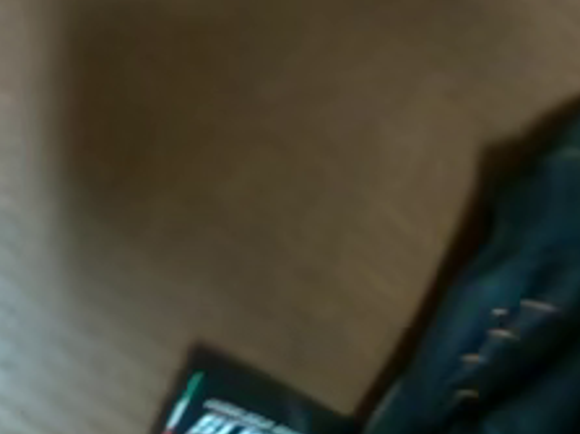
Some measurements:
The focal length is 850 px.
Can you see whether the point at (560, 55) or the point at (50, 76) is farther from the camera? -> the point at (560, 55)
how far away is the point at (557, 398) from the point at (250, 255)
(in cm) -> approx. 9.3 cm
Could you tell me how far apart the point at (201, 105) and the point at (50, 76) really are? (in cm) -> approx. 3.5 cm
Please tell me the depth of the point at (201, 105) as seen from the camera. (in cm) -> approx. 20.0 cm
